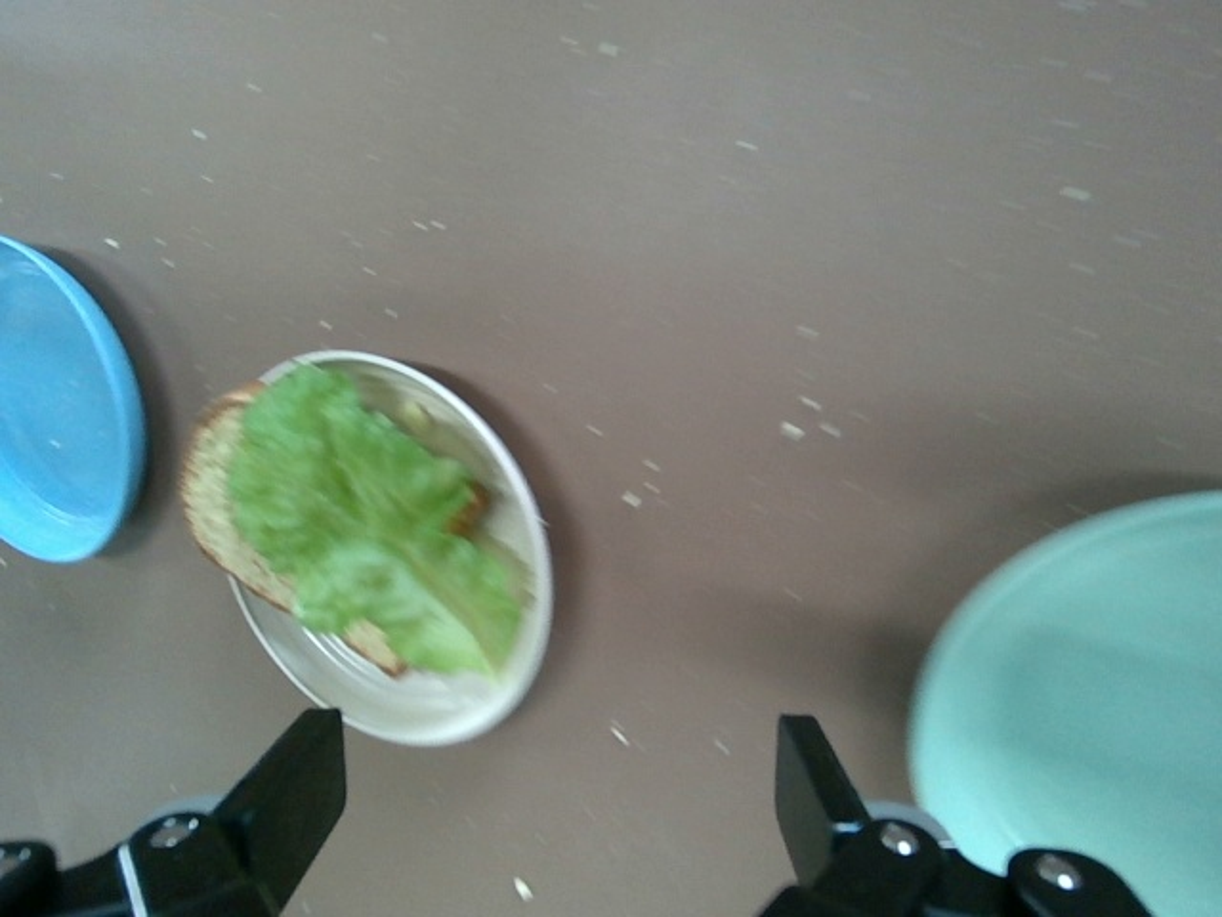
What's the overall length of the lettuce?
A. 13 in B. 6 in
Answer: B.
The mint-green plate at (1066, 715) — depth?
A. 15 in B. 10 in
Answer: B.
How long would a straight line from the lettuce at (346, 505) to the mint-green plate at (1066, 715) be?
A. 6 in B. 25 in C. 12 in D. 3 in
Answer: C.
